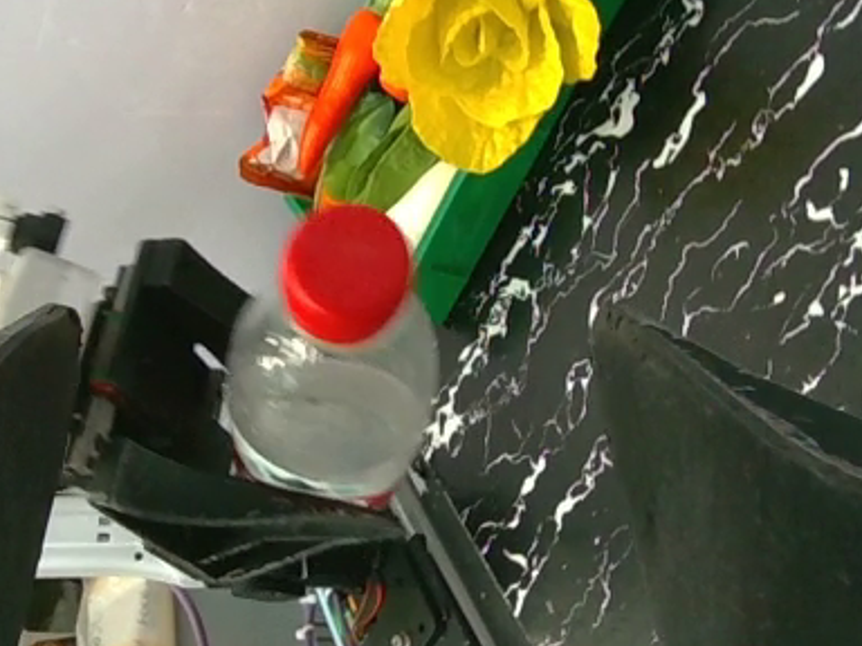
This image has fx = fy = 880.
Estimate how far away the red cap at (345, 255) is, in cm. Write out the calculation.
True span ~ 3.2 cm
Opposite edges: (345, 207), (345, 344)
Apparent span = 344 - 207 = 137 px
Distance from the camera = focal length * true span / apparent span = 880 * 3.2 / 137 = 20.6 cm
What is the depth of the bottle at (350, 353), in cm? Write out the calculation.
True span ~ 6.3 cm
Opposite edges: (235, 325), (438, 375)
Apparent span = sqrt((438 - 235)**2 + (375 - 325)**2) = 209 px
Distance from the camera = focal length * true span / apparent span = 880 * 6.3 / 209 = 26.5 cm
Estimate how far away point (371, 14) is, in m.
0.70
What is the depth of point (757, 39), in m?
0.51
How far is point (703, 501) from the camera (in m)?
0.10
